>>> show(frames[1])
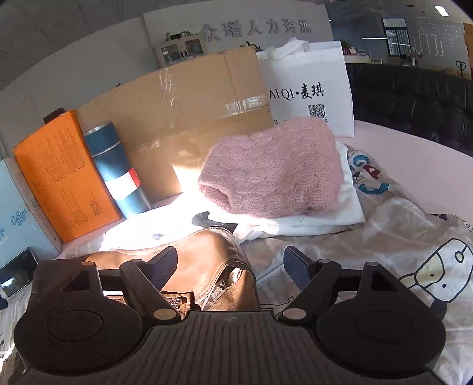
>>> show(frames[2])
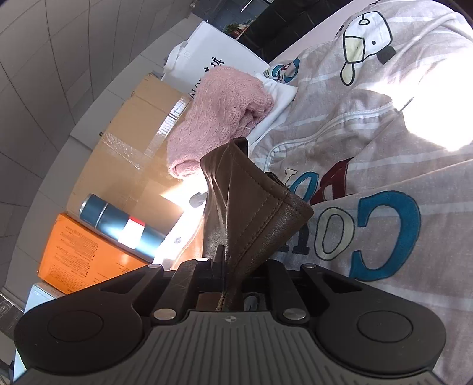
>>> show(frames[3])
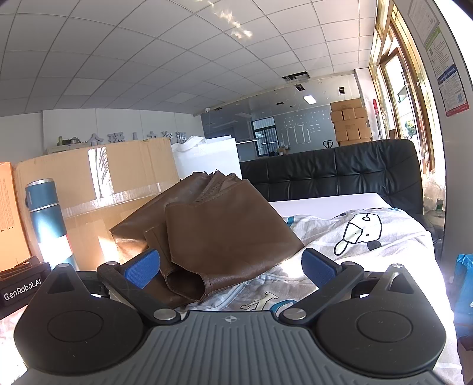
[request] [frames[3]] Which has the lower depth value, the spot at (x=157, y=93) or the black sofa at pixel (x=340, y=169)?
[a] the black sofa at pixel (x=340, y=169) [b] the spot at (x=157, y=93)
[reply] a
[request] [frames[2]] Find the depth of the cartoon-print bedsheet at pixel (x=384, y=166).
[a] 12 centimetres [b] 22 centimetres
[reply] a
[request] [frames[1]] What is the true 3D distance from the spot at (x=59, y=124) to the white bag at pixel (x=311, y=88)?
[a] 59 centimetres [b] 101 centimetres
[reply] a
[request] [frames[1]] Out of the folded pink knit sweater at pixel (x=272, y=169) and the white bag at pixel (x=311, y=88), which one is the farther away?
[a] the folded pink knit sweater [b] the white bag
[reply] b
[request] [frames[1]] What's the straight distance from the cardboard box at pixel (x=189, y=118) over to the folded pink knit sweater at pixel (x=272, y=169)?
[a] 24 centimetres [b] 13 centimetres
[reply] a
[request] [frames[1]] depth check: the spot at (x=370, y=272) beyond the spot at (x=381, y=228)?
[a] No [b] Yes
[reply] a
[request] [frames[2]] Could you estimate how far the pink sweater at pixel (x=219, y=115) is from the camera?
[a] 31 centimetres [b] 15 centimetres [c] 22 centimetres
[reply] a
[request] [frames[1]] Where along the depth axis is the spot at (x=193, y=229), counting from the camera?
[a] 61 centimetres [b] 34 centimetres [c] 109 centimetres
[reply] b
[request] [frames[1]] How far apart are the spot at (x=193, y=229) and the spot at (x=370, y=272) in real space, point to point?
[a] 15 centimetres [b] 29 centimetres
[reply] b
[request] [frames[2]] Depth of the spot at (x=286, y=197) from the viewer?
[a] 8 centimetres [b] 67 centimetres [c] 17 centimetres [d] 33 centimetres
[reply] a
